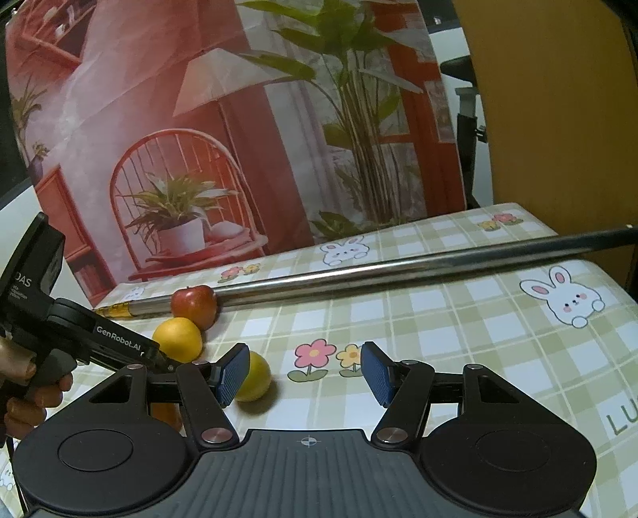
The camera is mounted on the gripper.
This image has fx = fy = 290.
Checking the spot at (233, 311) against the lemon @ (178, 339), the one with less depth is the lemon @ (178, 339).
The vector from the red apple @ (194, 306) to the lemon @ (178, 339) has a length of 5 centimeters.
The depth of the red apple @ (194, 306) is 34 centimeters.
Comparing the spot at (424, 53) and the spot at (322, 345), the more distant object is the spot at (424, 53).
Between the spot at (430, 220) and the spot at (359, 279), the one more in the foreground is the spot at (359, 279).
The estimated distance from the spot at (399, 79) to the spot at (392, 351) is 57 centimeters.
